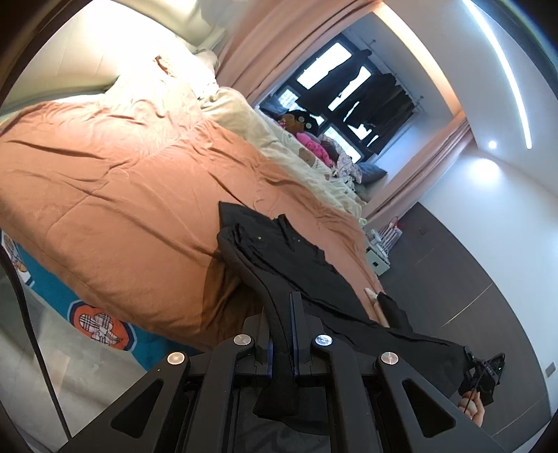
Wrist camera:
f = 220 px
Question: 250cm: is the surface at column 245, row 113 farther than that from the camera? True or false?
Answer: false

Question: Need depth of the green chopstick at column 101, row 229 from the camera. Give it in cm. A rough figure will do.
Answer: no green chopstick in this image

Question: Depth to the orange bedspread at column 122, row 181, please. Give it in cm. A rough figure will do.
Answer: 35cm

